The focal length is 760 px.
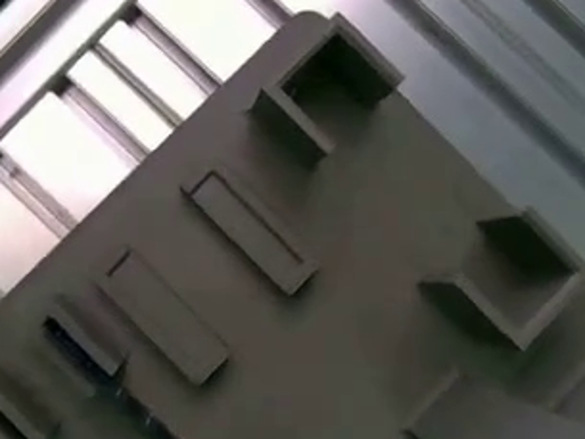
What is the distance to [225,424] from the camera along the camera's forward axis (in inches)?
11.37

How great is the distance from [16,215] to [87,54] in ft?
0.23

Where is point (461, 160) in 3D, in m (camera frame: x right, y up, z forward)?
(0.065, 0.023, 0.306)

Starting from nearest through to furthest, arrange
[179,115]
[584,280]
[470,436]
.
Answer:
[470,436], [584,280], [179,115]

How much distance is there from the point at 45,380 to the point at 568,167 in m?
0.22

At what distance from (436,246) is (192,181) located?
0.323 feet

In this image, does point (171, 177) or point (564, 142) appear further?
point (564, 142)

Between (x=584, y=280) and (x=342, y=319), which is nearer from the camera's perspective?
(x=584, y=280)

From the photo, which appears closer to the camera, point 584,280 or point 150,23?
point 584,280

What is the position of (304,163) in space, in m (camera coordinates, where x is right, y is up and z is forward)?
(0.004, 0.022, 0.298)

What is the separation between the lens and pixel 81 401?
0.28 metres

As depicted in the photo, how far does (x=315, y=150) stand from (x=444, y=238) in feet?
0.23

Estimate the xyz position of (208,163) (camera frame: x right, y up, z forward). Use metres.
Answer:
(-0.032, 0.021, 0.281)

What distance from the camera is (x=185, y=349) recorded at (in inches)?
10.93

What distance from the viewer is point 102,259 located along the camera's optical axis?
0.905ft

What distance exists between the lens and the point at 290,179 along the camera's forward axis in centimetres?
29.7

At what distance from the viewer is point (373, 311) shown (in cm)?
29.9

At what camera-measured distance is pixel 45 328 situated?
0.26 metres

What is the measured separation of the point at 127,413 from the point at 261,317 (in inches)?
2.48

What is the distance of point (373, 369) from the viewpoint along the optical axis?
29.8 centimetres

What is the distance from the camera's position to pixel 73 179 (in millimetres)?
290

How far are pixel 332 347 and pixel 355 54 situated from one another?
110 millimetres

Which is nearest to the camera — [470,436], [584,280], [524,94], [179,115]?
[470,436]
